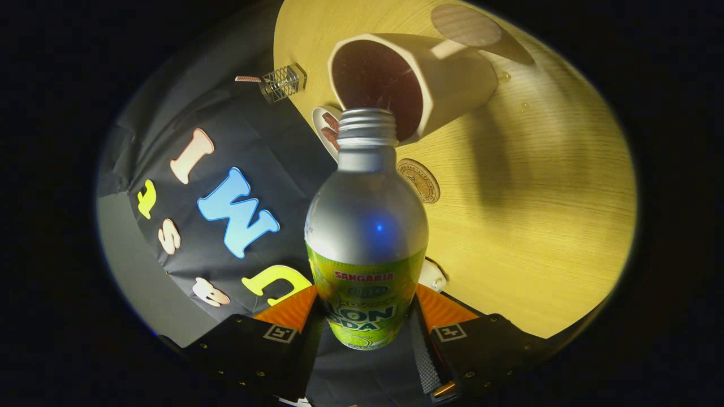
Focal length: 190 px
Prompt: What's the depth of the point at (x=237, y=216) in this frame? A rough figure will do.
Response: about 64 cm

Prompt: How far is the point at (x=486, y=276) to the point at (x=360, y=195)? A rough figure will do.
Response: about 37 cm

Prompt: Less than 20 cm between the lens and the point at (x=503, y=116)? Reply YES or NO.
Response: YES

